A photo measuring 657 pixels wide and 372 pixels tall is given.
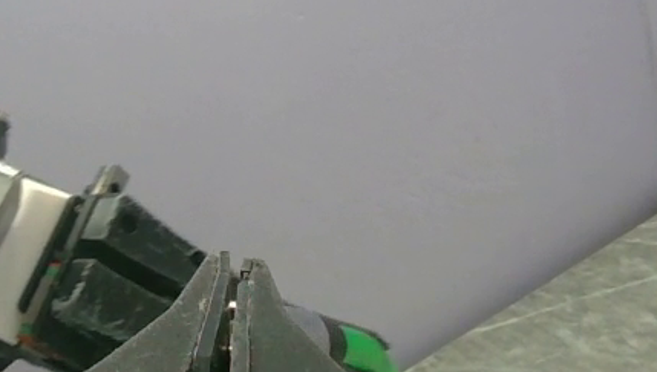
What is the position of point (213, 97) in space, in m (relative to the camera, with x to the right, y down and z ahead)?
(-0.113, -0.087, 0.644)

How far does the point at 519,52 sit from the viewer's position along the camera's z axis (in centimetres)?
78.8

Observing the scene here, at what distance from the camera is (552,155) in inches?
33.24

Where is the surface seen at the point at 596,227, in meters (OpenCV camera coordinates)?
(0.348, 0.054, 0.906)

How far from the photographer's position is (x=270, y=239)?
2.318ft

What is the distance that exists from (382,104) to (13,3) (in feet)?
1.24

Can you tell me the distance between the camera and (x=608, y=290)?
2.610ft

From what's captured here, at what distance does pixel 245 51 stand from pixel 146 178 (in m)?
0.16

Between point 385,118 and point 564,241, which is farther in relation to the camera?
point 564,241

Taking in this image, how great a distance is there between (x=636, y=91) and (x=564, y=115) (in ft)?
0.38

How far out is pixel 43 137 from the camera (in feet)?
1.92

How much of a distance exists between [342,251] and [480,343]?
195 mm

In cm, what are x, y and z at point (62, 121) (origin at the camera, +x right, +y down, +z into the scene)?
(-24.4, -5.9, 58.8)

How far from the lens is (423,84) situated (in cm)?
74.3

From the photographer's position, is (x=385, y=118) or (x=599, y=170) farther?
(x=599, y=170)

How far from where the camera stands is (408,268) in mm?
792

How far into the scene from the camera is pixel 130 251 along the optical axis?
234 mm

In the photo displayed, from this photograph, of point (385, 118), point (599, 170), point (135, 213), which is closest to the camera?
point (135, 213)

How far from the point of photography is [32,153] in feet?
1.92

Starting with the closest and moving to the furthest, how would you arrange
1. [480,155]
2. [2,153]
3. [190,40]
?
[2,153], [190,40], [480,155]

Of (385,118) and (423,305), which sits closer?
(385,118)

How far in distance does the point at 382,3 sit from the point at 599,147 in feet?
1.20

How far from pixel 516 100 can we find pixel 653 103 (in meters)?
0.22
